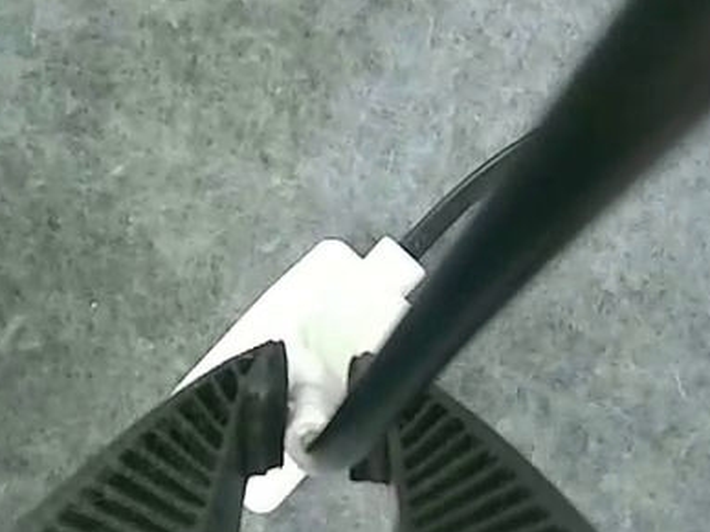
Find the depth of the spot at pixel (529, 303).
About 18.1 centimeters
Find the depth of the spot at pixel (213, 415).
About 10.6 centimeters
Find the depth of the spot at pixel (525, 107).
About 17.7 centimeters
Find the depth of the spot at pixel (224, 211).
About 17.8 centimeters
